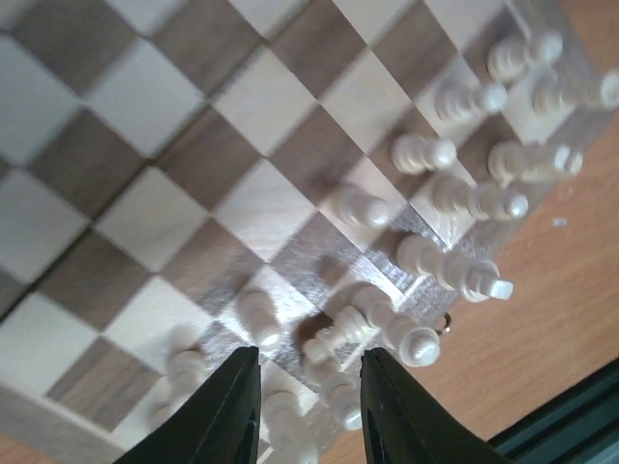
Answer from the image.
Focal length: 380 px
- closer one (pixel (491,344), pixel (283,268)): Pixel (283,268)
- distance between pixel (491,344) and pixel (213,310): 17.2 cm
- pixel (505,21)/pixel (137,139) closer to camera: Pixel (137,139)
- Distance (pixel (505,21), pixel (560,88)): 3.8 cm
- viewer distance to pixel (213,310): 15.2 cm
